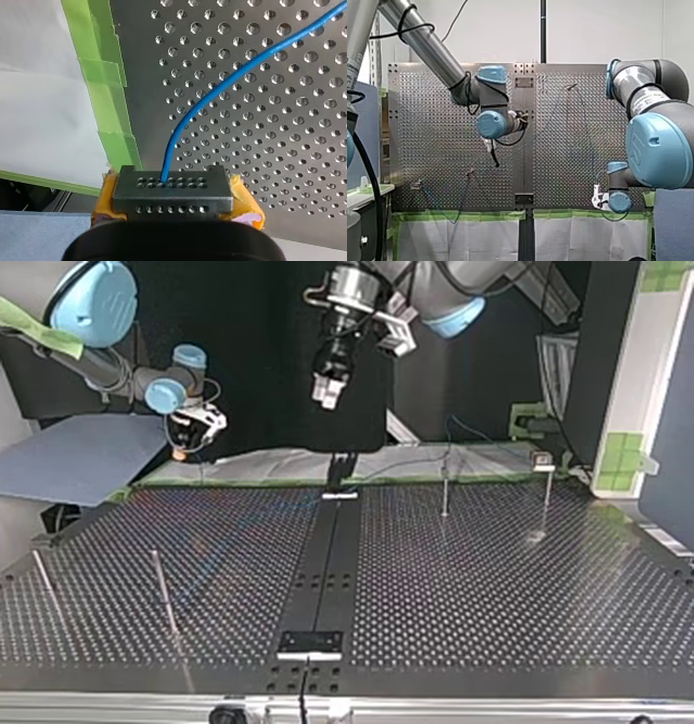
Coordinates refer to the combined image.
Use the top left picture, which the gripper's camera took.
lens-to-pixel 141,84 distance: 0.295 m
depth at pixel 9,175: 0.515 m
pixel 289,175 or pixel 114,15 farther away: Pixel 289,175
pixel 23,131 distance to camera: 0.413 m
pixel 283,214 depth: 0.373 m
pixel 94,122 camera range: 0.352 m
